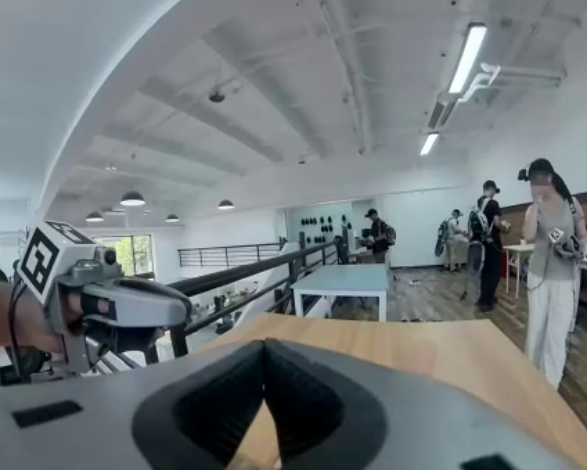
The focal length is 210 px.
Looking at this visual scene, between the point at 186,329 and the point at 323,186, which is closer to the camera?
the point at 186,329

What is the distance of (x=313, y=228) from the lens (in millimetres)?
6474

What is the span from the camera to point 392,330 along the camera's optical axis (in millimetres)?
837

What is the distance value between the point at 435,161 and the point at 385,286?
535.4cm

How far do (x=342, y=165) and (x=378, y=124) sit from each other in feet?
6.080

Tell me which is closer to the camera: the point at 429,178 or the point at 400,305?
the point at 400,305

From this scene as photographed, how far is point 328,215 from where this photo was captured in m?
6.459

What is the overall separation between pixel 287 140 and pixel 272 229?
2587 millimetres

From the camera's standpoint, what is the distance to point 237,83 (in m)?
2.566

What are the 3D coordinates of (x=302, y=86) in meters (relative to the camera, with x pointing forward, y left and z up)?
(3.144, -0.210, 2.505)

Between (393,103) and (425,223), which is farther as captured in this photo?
(425,223)

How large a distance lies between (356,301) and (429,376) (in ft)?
9.933

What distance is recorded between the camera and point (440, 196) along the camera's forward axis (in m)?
5.179

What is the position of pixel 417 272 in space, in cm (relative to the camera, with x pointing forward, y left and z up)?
(499.6, -317.3, -92.9)

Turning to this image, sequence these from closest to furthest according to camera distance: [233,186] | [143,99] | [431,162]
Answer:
[143,99]
[431,162]
[233,186]

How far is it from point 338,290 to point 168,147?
487.6cm

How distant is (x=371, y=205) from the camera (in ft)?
20.049

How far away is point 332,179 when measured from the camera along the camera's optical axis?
6.142 m

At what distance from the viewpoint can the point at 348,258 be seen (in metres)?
3.417

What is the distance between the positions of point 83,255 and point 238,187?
720.4cm

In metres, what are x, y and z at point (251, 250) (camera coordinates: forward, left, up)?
(6.320, 1.296, -0.470)

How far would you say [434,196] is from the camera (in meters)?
5.263

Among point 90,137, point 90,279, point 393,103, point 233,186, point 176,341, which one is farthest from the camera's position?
point 233,186
